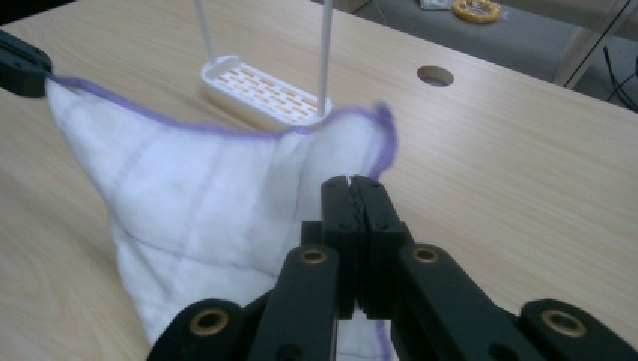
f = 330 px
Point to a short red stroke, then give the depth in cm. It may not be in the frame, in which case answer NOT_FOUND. NOT_FOUND
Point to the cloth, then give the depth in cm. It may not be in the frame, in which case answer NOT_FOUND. (194, 196), 20.0 cm
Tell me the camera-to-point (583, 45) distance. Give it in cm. 137.7 cm
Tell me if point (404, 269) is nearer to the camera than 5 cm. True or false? False
